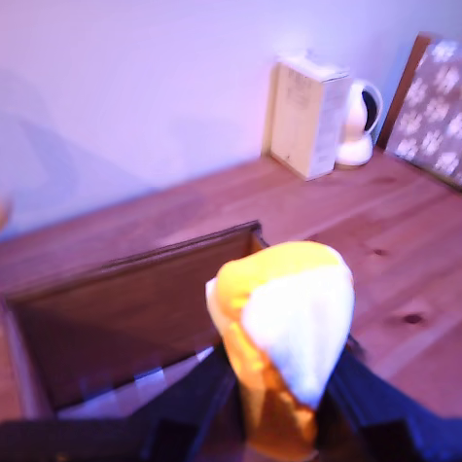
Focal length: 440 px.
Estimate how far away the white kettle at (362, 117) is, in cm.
63.7
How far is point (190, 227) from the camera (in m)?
0.546
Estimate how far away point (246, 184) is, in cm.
62.9
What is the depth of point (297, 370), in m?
0.085
